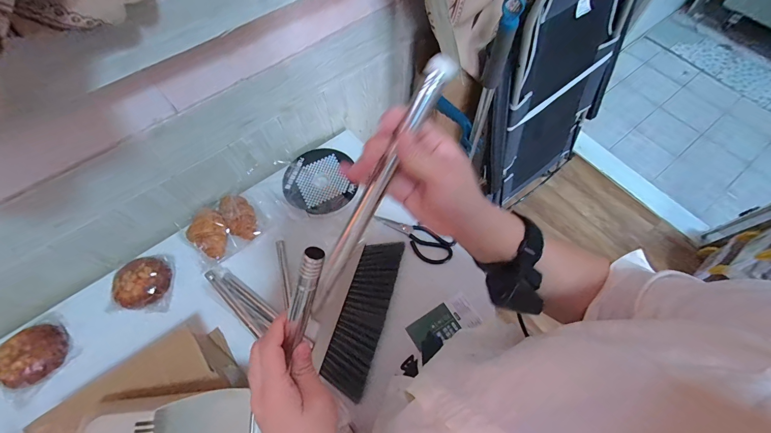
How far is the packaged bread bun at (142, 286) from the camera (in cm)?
65.0
